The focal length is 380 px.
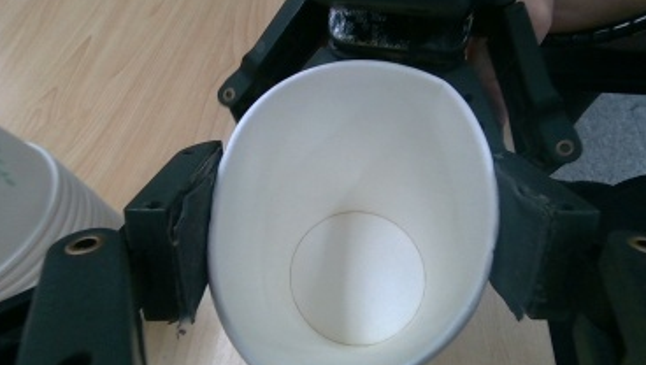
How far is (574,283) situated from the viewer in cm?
7.3

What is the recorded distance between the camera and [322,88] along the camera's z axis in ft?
0.318

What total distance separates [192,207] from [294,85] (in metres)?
0.039

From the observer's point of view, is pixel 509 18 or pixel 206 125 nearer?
pixel 509 18

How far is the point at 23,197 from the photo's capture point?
0.141 metres

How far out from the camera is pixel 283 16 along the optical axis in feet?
0.463

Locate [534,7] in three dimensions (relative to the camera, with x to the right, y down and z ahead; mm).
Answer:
(94, -78, 168)

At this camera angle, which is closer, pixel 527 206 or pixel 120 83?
pixel 527 206

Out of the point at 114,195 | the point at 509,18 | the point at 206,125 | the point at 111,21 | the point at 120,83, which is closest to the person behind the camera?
the point at 509,18

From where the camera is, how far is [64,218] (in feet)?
0.514

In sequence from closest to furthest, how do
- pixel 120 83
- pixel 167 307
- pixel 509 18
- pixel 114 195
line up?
pixel 167 307, pixel 509 18, pixel 114 195, pixel 120 83

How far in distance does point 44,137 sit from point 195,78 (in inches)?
5.08

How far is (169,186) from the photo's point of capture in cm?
7.7

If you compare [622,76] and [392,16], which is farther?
[622,76]

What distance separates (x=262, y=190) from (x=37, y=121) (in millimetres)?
310

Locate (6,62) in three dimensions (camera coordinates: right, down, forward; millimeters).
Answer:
(-304, -115, 357)

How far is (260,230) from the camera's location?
10.4cm

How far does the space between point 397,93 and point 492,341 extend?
16.7 centimetres

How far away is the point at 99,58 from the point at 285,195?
33.2cm

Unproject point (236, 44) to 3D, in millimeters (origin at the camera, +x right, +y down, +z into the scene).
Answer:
(-80, -127, 347)

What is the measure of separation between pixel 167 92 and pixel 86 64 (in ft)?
0.322

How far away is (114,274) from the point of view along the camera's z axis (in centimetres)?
6.3

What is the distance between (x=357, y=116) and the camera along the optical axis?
10.2cm
